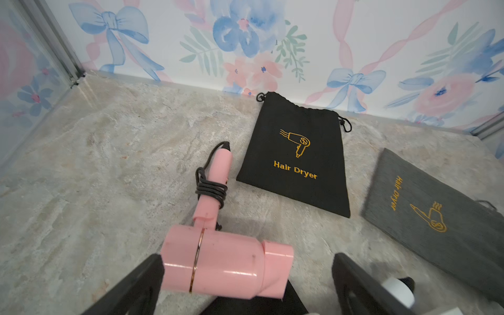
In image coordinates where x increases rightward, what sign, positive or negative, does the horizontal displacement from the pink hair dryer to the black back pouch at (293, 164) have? positive
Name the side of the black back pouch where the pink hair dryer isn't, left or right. right
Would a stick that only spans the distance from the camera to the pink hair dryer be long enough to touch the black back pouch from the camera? no
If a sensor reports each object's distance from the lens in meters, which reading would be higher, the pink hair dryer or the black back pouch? the black back pouch
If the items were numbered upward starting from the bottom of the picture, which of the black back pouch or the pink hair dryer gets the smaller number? the pink hair dryer
